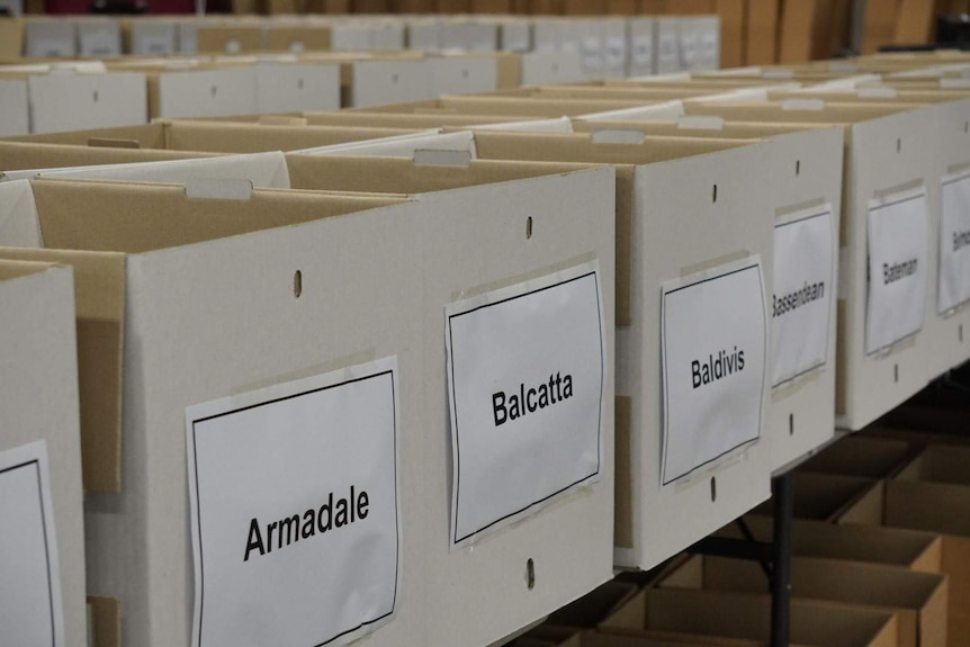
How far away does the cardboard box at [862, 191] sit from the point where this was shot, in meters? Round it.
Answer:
2.58
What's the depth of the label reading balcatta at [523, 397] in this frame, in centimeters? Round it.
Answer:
200
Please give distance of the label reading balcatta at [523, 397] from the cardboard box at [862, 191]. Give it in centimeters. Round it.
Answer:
74
